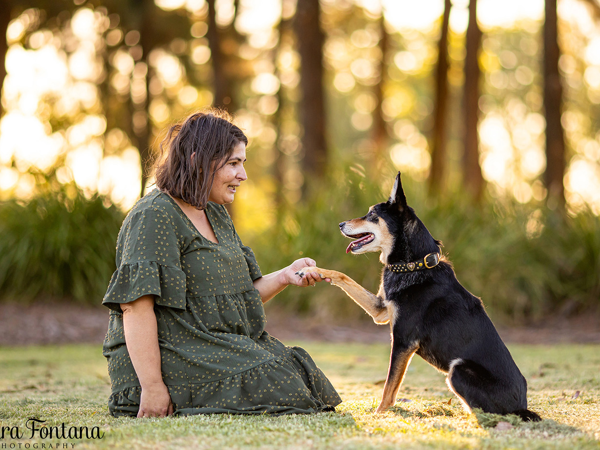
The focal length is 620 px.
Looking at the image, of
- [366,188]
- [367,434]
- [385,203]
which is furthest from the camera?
[366,188]

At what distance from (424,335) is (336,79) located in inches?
1323

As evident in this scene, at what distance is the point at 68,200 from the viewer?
1031cm

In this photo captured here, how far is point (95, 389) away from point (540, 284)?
7129 mm

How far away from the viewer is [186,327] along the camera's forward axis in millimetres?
3119

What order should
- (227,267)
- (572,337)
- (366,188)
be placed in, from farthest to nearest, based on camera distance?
1. (366,188)
2. (572,337)
3. (227,267)

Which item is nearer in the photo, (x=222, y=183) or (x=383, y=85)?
(x=222, y=183)

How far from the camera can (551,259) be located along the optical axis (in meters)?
9.79

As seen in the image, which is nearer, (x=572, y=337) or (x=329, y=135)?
(x=572, y=337)

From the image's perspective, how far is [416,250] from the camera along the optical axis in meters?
4.00

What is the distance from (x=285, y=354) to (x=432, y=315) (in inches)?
34.3

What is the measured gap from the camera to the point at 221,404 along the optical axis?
9.96ft

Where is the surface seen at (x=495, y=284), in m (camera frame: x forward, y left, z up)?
(9.42, -2.97, -0.90)

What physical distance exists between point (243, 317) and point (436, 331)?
109 cm

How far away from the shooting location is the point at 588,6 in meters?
15.5

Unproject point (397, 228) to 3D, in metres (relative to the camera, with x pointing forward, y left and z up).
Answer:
(4.16, -0.65, -0.02)

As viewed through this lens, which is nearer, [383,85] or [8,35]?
[8,35]

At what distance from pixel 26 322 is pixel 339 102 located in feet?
113

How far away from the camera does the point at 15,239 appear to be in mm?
9826

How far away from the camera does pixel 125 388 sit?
10.2ft

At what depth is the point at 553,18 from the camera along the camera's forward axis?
1271cm

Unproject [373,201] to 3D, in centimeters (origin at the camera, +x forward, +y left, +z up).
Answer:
(970, -115, 37)

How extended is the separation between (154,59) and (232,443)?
65.6 feet
